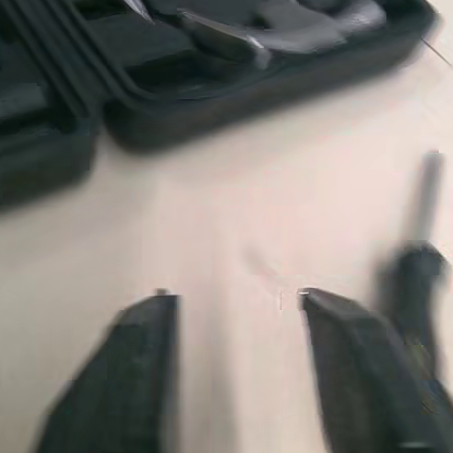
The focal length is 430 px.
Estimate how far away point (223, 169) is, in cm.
18.5
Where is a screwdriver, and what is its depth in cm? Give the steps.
Location: (419, 269)
Opposite edges: (395, 263), (445, 266)
Size in pixels = √((445 − 395)² + (266 − 263)²) = 50 px
True size ≈ 1.9 cm
Depth = focal length × true size ÷ size in pixels = 430 × 1.9 ÷ 50 = 16.3 cm
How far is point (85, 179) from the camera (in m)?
0.168
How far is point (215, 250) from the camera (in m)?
0.164
